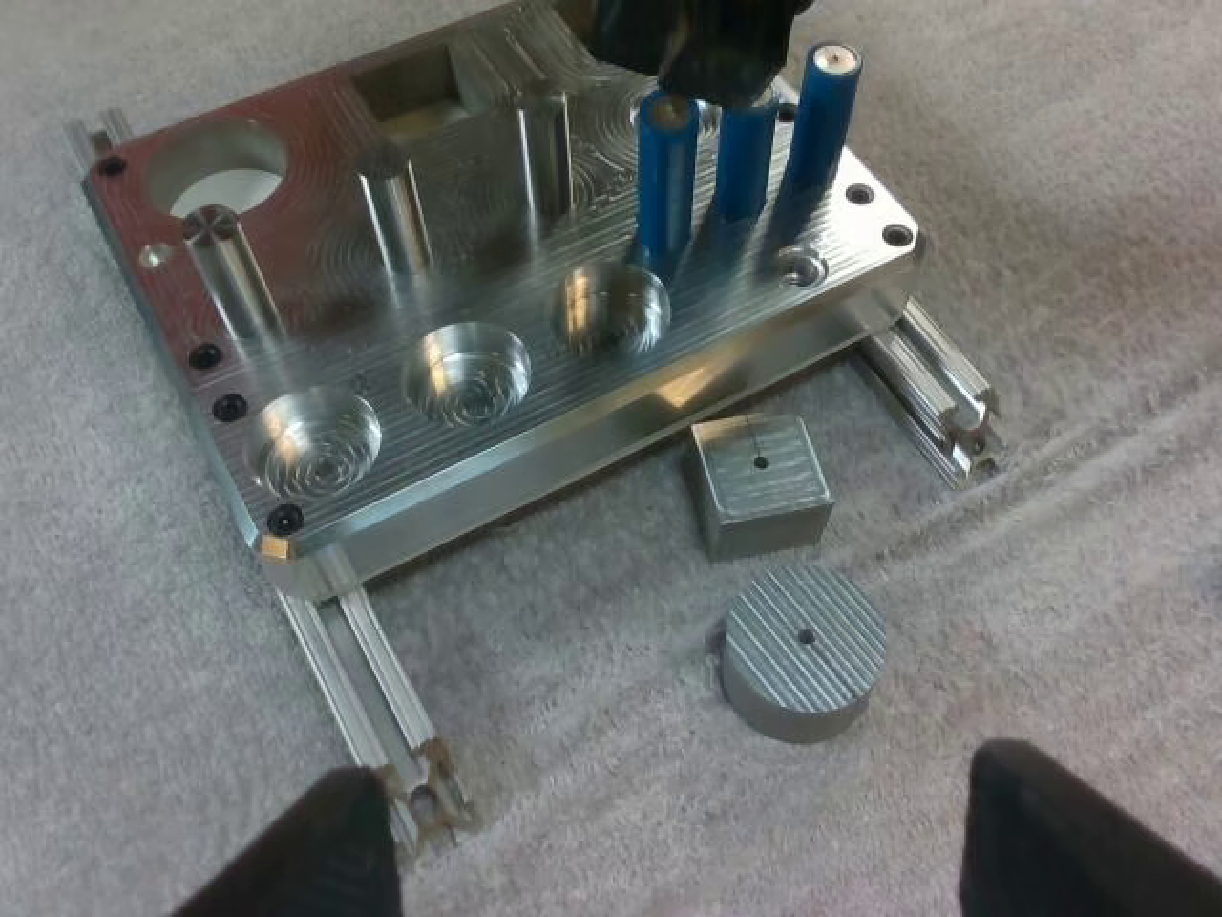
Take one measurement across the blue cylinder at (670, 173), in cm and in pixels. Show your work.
Actual size ≈ 1.8 cm
Edge pixels: (638, 173), (694, 173)
Size in pixels = 694 - 638 = 56 px
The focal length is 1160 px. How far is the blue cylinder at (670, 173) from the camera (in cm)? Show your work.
Distance from the camera = focal length · actual size / size in pixels = 1160 · 1.8 / 56 = 37.3 cm
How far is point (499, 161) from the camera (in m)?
0.42
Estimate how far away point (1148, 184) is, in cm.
49.0
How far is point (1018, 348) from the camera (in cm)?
44.7
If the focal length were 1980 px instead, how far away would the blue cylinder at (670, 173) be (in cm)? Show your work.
Distance from the camera = focal length · actual size / size in pixels = 1980 · 1.8 / 56 = 63.6 cm
